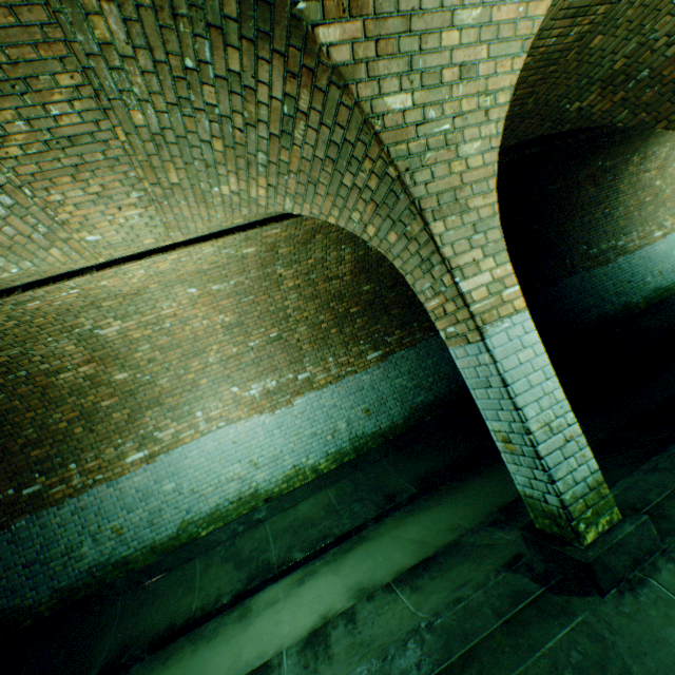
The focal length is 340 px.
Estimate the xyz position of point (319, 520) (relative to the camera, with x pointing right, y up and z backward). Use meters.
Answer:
(-0.33, -3.23, -5.96)

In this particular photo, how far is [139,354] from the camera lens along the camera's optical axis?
19.6 feet

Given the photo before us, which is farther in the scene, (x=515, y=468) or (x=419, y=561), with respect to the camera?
(x=419, y=561)

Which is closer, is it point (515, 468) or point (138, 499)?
point (515, 468)

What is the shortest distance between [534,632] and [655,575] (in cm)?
87

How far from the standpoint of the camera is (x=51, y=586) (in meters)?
5.55

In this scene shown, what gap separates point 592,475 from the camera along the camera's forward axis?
2.46m

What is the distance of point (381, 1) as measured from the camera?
1881 millimetres

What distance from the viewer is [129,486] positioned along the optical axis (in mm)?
6047

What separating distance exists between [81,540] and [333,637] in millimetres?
5022

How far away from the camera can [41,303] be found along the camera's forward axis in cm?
425

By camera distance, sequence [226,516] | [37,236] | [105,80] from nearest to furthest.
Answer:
1. [105,80]
2. [37,236]
3. [226,516]

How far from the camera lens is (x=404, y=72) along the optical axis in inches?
83.0

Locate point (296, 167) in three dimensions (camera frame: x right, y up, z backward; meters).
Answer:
(-0.34, 1.42, -2.82)

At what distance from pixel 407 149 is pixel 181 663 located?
19.6ft

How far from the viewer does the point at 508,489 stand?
4.79 meters

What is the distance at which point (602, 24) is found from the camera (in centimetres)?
371

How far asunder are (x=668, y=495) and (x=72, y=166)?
5.58 m

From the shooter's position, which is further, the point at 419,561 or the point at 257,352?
the point at 257,352

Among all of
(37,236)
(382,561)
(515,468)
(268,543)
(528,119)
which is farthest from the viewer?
(268,543)

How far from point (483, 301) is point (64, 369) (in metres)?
6.39

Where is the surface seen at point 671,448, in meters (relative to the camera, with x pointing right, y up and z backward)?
(3.33, -1.11, -3.37)

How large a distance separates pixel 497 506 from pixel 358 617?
2.30 m
